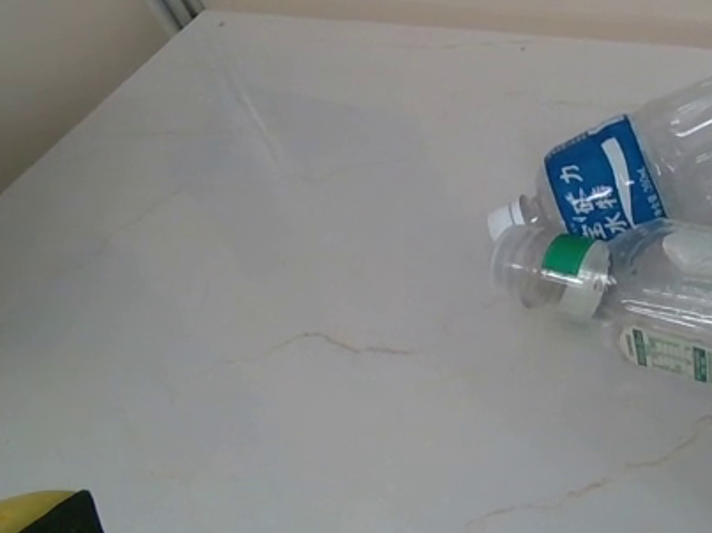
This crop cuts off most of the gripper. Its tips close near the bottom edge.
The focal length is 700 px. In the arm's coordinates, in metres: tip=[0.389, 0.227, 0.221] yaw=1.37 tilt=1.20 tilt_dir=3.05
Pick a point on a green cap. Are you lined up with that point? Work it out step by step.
Green cap: pixel (568, 255)
Going straight down, the gripper lands: below the picture
Error right in the picture ~ 0.019 m
Error up in the picture ~ 0.184 m
Picture right, in the arm's axes = (cos(yaw), sin(yaw)) = (cos(1.37), sin(1.37)) = (0.199, 0.980)
Picture up, in the arm's axes = (-sin(yaw), cos(yaw)) = (-0.980, 0.199)
Move = error right * picture right + error up * picture up = 0.019 * (0.199, 0.980) + 0.184 * (-0.980, 0.199) = (-0.177, 0.055) m
Goal = tip + move = (0.389, 0.227) + (-0.177, 0.055) = (0.212, 0.282) m
Distance to move = sqrt((-0.177)**2 + 0.055**2) = 0.185 m
Lined up (within 0.02 m)? 0.185 >= 0.02, so no
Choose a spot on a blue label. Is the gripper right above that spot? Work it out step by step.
Blue label: pixel (603, 182)
Going straight down, the gripper lands: below the picture
Error right in the picture ~ 0.041 m
Error up in the picture ~ 0.220 m
Picture right, in the arm's axes = (cos(yaw), sin(yaw)) = (cos(1.37), sin(1.37)) = (0.199, 0.980)
Picture up, in the arm's axes = (-sin(yaw), cos(yaw)) = (-0.980, 0.199)
Move = error right * picture right + error up * picture up = 0.041 * (0.199, 0.980) + 0.220 * (-0.980, 0.199) = (-0.207, 0.084) m
Goal = tip + move = (0.389, 0.227) + (-0.207, 0.084) = (0.182, 0.311) m
Distance to move = sqrt((-0.207)**2 + 0.084**2) = 0.223 m
Lined up (within 0.02 m)? 0.223 >= 0.02, so no
